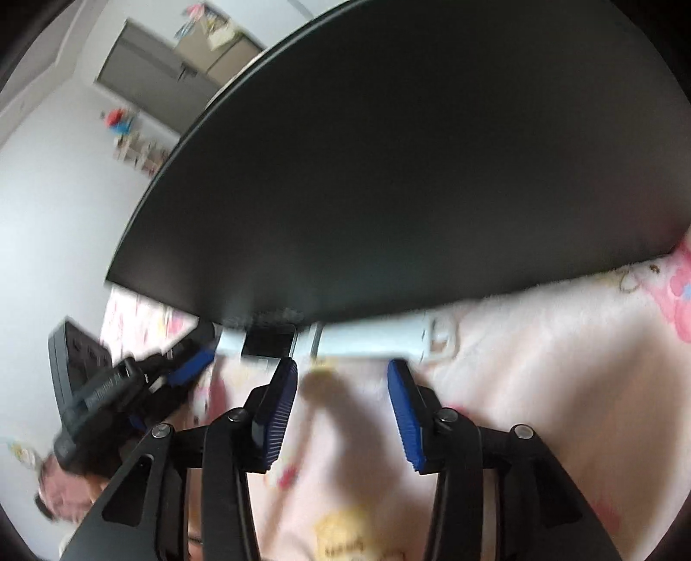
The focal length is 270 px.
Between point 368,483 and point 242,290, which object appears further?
point 242,290

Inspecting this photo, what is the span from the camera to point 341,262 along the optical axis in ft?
0.261

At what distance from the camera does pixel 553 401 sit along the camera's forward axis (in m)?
0.060

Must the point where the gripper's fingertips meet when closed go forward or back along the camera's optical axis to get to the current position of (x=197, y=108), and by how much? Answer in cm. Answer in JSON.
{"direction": "forward", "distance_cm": 178.5}

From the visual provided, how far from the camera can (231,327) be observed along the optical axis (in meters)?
0.165

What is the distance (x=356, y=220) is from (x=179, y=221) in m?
0.048

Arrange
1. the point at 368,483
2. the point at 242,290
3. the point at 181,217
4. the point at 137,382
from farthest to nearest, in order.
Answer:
the point at 137,382
the point at 242,290
the point at 368,483
the point at 181,217

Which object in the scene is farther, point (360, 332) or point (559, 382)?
point (360, 332)

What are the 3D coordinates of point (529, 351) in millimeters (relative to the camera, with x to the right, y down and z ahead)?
(65, 19, 74)

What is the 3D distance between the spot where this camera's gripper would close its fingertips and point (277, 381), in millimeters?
40

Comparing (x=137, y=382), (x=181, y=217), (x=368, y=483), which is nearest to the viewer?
(x=181, y=217)

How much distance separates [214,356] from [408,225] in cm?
17.7

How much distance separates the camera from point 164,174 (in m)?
0.046

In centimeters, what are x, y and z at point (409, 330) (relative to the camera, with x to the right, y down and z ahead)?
(2.8, 1.4, 10.7)

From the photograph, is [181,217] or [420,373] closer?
[181,217]

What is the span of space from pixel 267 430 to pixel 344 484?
0.047m

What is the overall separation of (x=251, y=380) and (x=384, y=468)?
97 millimetres

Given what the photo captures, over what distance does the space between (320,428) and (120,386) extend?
0.142 m

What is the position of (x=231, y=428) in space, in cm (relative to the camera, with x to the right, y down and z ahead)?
(-3.2, 3.9, 6.6)

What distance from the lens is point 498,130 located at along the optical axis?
33 millimetres

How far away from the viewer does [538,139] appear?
1.26 inches

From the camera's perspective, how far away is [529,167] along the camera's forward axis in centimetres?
3.8

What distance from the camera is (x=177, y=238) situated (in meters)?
0.070

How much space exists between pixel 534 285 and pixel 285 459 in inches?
5.21

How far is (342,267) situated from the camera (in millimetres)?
83

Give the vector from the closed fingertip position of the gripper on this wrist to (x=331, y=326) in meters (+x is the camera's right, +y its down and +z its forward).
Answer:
(-0.006, -0.021, 0.001)

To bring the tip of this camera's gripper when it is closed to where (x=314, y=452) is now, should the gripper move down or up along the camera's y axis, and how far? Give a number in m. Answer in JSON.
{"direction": "down", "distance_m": 0.033}
